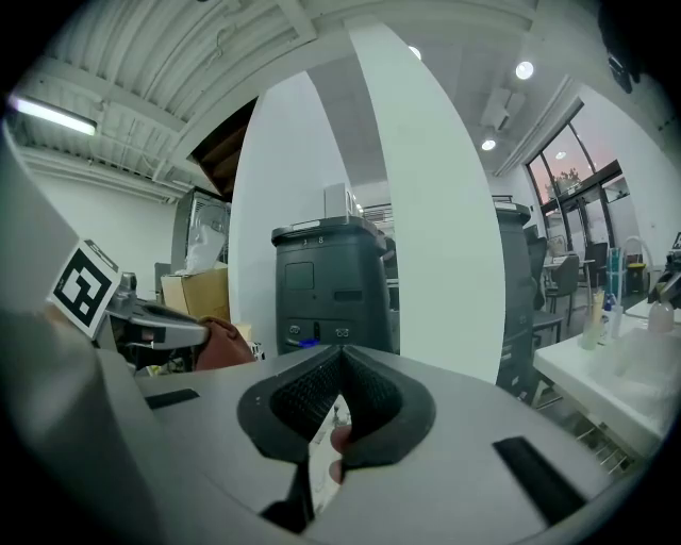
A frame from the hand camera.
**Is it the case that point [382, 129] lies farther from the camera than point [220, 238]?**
no

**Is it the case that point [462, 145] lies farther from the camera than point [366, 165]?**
no

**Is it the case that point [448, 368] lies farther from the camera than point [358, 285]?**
no

